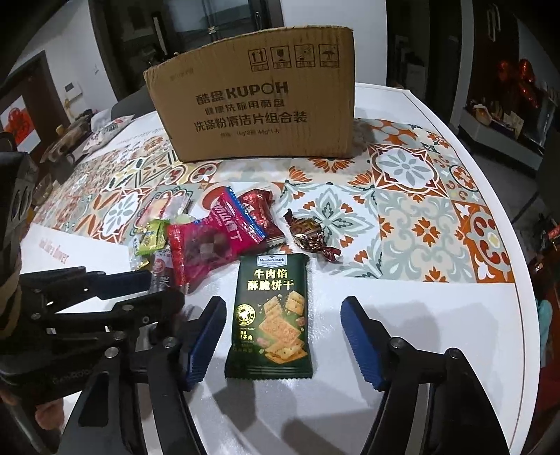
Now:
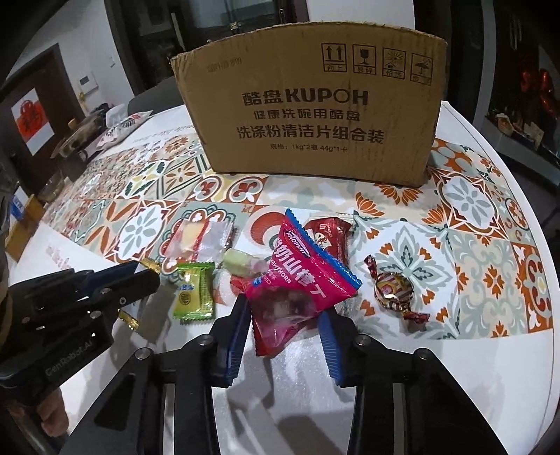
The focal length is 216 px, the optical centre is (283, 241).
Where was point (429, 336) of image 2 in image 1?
[346, 274]
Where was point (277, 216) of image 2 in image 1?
[223, 189]
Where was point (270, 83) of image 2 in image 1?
[214, 85]
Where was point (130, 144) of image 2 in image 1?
[114, 146]
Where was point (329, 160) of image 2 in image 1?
[266, 142]
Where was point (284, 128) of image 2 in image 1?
[228, 120]
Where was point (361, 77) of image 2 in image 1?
[280, 71]
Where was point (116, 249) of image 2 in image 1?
[101, 229]
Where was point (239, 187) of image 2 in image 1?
[198, 171]
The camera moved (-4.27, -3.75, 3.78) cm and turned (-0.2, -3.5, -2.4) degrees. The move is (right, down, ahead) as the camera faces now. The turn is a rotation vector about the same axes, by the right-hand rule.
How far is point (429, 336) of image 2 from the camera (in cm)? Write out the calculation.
In image 1: (346, 274)
Lens distortion: too large to triangulate
Depth ≈ 10.8 cm
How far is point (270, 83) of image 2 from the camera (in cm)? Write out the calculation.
In image 1: (214, 85)
Lens distortion: too large to triangulate
Depth ≈ 13.6 cm
